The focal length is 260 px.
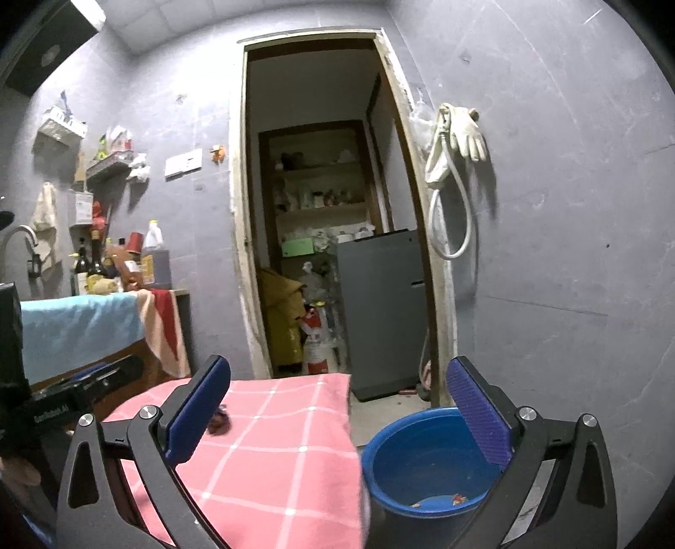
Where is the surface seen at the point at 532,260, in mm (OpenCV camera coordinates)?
(533, -57, 549)

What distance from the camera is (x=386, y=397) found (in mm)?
1315

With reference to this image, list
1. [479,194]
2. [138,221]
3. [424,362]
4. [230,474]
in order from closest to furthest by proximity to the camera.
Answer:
[230,474] → [479,194] → [138,221] → [424,362]

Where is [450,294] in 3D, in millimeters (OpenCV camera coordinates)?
(433, 49, 906)

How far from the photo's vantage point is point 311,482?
234 mm

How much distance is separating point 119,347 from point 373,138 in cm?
224.6

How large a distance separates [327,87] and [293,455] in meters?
2.154

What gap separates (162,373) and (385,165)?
194.0 cm

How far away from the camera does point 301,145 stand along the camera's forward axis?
2140 millimetres

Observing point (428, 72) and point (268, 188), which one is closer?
point (428, 72)

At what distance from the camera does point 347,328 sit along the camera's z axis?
1253 millimetres

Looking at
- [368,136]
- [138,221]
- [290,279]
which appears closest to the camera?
[138,221]

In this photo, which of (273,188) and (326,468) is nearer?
(326,468)

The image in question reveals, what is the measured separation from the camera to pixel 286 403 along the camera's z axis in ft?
1.458

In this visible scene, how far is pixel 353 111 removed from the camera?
197.2cm

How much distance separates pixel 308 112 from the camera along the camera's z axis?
1.925m

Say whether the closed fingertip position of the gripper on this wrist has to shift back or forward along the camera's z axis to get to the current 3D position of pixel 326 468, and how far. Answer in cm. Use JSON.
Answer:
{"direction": "forward", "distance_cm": 12.9}

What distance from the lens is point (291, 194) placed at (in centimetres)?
213.7

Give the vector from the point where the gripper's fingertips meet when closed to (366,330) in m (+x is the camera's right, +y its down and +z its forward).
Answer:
(0.156, 0.205, 1.134)

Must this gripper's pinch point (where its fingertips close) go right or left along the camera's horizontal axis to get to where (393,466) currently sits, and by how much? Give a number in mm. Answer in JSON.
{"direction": "right", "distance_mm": 117}

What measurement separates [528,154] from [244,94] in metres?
1.100

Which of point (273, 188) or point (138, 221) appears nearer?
point (138, 221)

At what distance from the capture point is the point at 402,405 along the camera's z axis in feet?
3.924

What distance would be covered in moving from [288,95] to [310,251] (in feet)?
4.241

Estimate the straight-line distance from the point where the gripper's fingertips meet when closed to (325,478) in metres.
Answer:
0.227

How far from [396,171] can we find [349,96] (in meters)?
0.825

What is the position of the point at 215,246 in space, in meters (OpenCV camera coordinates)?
(-0.431, -0.126, 0.859)
